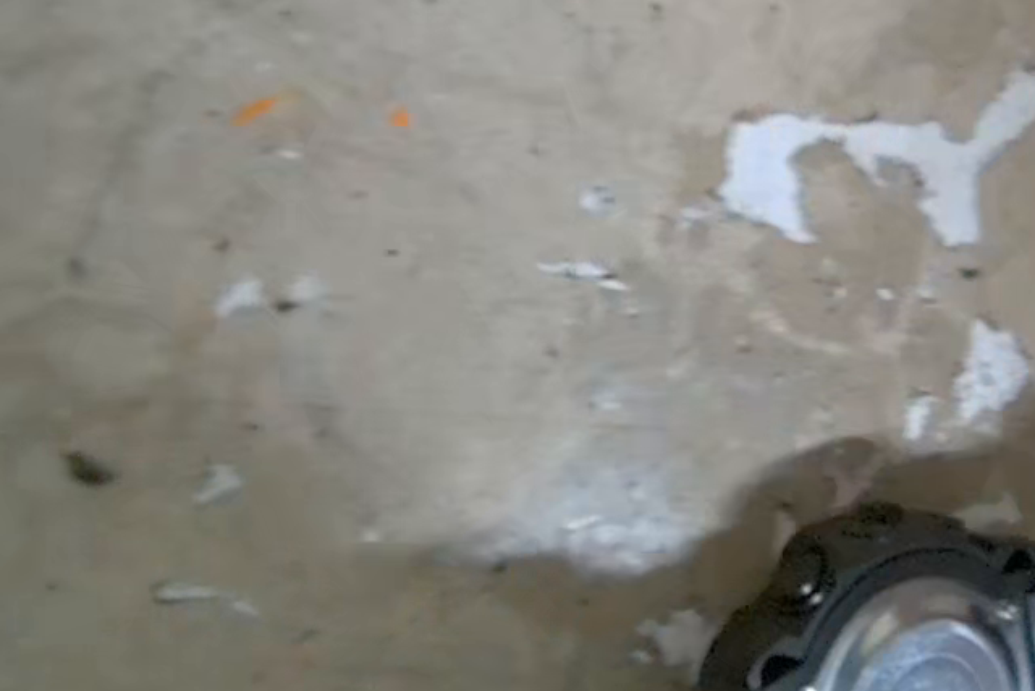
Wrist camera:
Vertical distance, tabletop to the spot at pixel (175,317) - 0.0 centimeters
